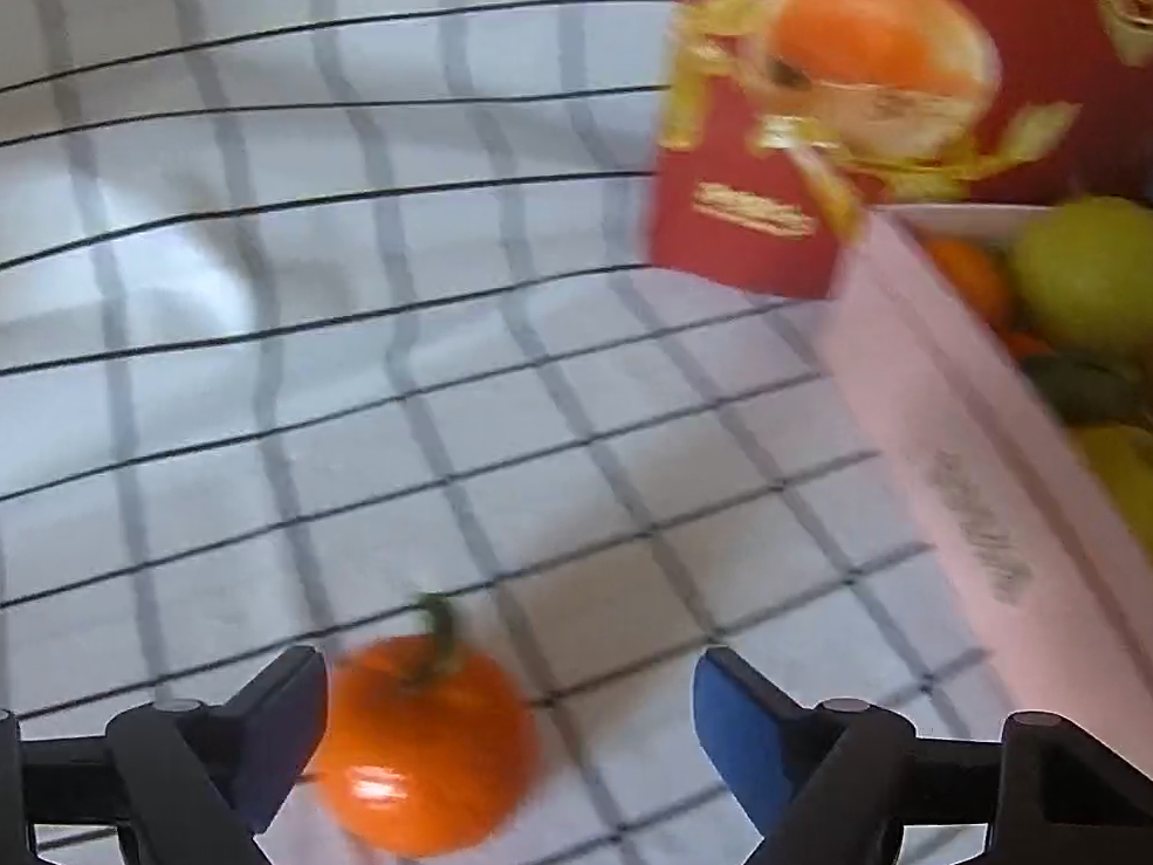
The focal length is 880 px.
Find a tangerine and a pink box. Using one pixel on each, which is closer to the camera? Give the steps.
Tangerine: pixel (427, 757), depth ~ 16.6 cm
Pink box: pixel (972, 430), depth ~ 22.2 cm
Depths: 16.6 < 22.2
Closer: tangerine
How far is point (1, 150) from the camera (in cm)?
22.1
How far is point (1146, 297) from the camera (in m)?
0.229
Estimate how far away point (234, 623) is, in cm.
22.7
